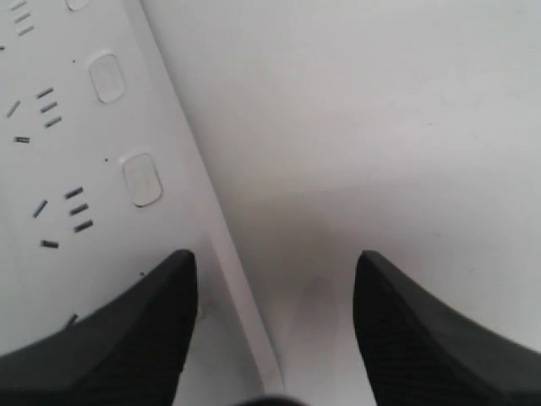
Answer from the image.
Can the hand, opened 1 inch, get around the switch at pixel (141,179)? Write 1 for yes and 0 for no.
Answer: 1
